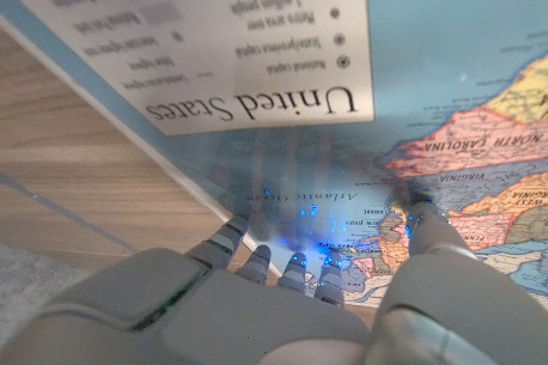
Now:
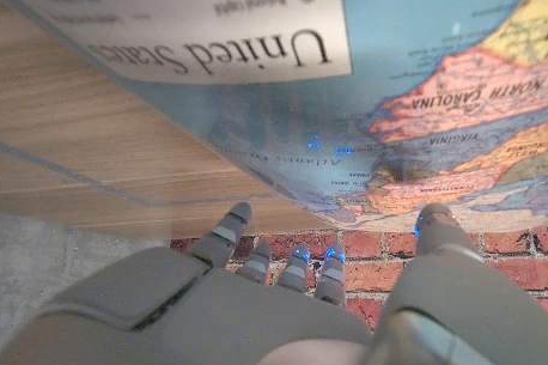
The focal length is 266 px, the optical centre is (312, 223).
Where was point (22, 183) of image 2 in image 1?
[89, 248]
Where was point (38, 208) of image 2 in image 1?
[95, 267]
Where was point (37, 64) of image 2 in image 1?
[134, 175]
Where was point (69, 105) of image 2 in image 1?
[149, 204]
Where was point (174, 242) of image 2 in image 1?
hidden
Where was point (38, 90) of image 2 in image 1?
[128, 191]
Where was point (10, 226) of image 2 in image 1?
[66, 278]
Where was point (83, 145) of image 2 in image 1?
[149, 230]
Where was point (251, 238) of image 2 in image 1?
hidden
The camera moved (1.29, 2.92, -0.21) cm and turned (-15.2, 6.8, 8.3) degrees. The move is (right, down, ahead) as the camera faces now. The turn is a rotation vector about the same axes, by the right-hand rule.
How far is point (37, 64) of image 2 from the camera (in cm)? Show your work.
In image 1: (134, 175)
Lens distortion: small, but non-square pixels can throw off triangulation
Estimated depth ≈ 14.6 cm
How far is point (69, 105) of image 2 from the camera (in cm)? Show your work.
In image 1: (149, 204)
Lens distortion: small, but non-square pixels can throw off triangulation
Estimated depth ≈ 17.9 cm
